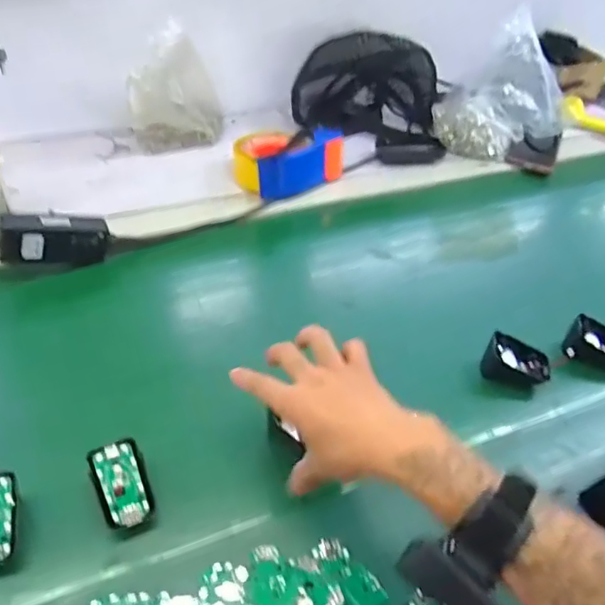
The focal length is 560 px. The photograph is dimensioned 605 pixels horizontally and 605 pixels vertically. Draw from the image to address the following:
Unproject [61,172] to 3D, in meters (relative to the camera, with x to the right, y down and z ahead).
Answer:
(-0.345, -0.186, 0.800)

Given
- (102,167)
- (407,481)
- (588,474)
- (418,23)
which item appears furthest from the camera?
(418,23)

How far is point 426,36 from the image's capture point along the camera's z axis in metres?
1.626

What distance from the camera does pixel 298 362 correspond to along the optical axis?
47.2 cm

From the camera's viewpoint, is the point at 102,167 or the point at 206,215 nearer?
the point at 206,215

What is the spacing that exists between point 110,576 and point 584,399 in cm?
49.8

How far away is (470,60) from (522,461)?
134.6 cm

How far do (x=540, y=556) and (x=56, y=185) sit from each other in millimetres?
734

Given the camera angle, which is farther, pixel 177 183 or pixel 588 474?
pixel 177 183

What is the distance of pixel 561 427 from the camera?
0.577 m

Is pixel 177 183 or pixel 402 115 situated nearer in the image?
pixel 177 183

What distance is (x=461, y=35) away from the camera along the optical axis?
1.573 meters

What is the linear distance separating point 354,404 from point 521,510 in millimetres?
127

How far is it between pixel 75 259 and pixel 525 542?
54.1cm

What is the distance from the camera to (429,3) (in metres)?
1.559

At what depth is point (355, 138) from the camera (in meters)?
0.914

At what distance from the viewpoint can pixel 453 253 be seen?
3.083ft

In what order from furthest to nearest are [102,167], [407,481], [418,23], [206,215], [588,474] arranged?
[418,23]
[102,167]
[206,215]
[588,474]
[407,481]

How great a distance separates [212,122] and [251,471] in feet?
2.006

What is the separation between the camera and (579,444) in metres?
0.552

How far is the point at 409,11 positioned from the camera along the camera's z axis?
159.1 cm

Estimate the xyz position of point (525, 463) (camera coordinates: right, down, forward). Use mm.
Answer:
(214, 155, 544)

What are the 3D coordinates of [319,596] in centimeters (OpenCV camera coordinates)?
(1.3, 22.0, 41.8)
